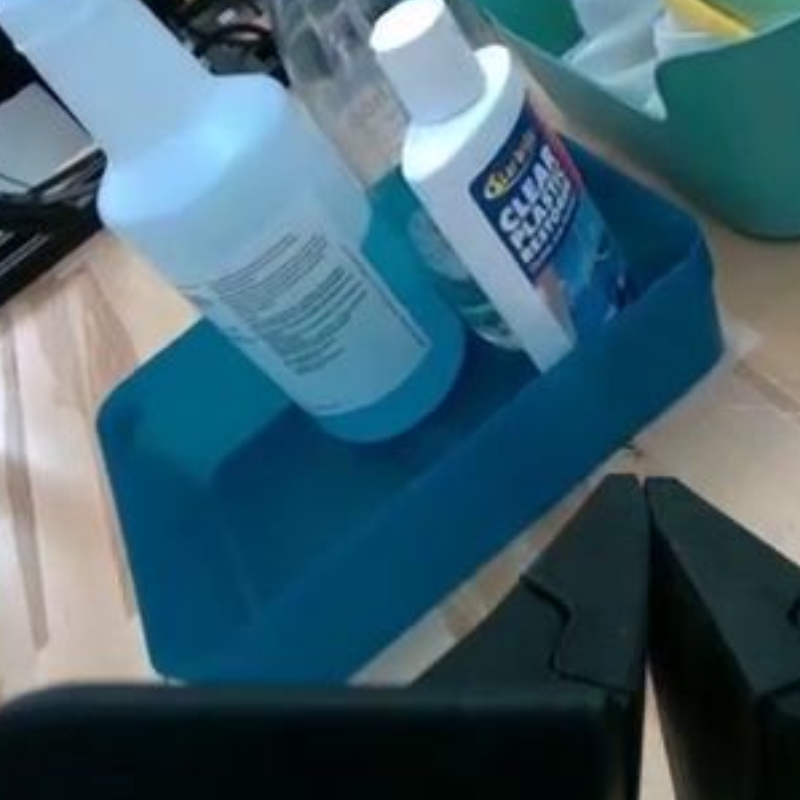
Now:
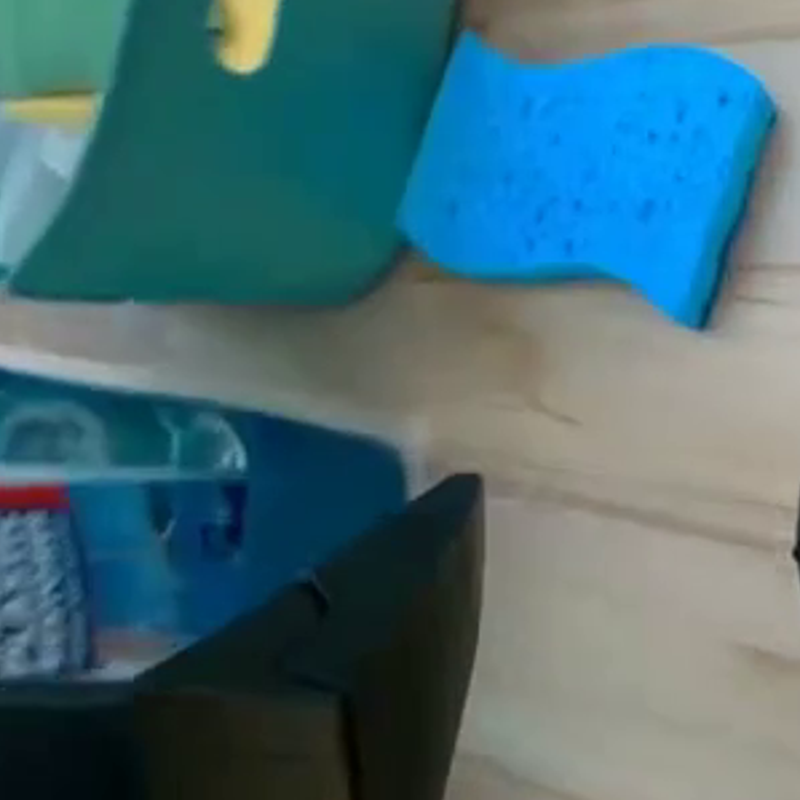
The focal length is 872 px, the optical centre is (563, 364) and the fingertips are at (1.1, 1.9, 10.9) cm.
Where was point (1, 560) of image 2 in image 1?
[549, 185]
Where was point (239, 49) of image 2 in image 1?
out of view
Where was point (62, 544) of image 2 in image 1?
[568, 207]
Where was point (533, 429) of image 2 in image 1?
out of view
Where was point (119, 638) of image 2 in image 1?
[551, 277]
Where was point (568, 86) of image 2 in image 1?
out of view
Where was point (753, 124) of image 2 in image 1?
out of view
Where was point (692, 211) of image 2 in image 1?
out of view
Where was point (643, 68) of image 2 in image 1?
out of view
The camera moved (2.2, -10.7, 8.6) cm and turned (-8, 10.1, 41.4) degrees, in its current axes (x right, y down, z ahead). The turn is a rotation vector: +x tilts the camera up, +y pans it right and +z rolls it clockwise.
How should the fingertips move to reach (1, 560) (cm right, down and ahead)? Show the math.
Match in image 1: (549, 185)
Lens distortion: small
Without the rotation = (549, 185) rotated by (8, -10.1, -41.4) degrees = (235, 171)
Disparity in y = 171 − 560 = -389 px
Pixels from centre = 171 − 364 = -193 px
Depth = (focal length × move down − pixels from centre × move ahead) ÷ disparity = (872 × (-10.7) − (-193) × 8.6) ÷ (-389) = (-9330.4 − (-1659.8)) ÷ (-389) = -7670.6 ÷ (-389) = 19.7 cm
Right of the camera = (x − centre x) × depth ÷ focal length = (1 − 563) × 19.7 ÷ 872 = -12.7 cm
Down from the camera = (y − centre y) × depth ÷ focal length = (560 − 364) × 19.7 ÷ 872 = 4.4 cm
From the fingertips = (right, down, depth) − fingertips = (-12.7, 4.4, 19.7) − (1.1, 1.9, 10.9) = (-13.8, 2.5, 8.8) cm
Between the fingers? no
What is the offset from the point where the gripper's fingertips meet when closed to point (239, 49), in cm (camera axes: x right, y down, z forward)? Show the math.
Match in image 1: out of view, so can't triangulate
Estimated depth ≈ 22.7 cm
Right of the camera = (x − centre x) × depth ÷ focal length = (239 − 563) × 22.7 ÷ 872 = -8.4 cm
Down from the camera = (y − centre y) × depth ÷ focal length = (49 − 364) × 22.7 ÷ 872 = -8.2 cm
From the fingertips = (right, down, depth) − fingertips = (-8.4, -8.2, 22.7) − (1.1, 1.9, 10.9) = (-9.5, -10.1, 11.8) cm
Between the fingers? no
